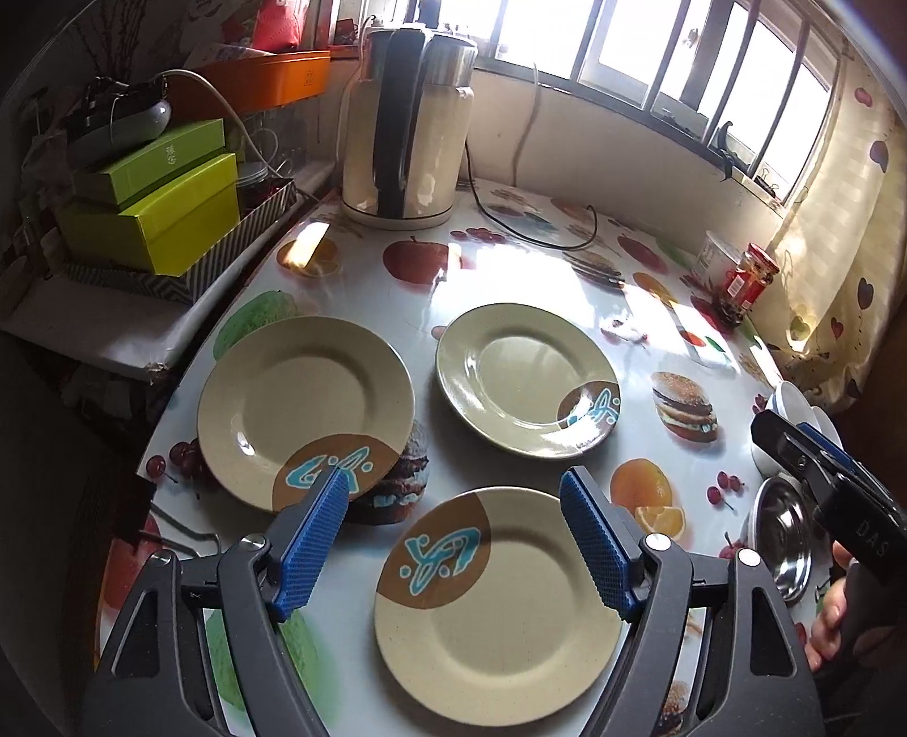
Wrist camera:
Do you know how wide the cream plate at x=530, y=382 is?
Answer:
Maybe 143 millimetres.
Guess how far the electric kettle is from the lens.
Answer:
It's about 213 millimetres away.
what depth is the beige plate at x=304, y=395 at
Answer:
The beige plate at x=304, y=395 sits about 219 millimetres away.
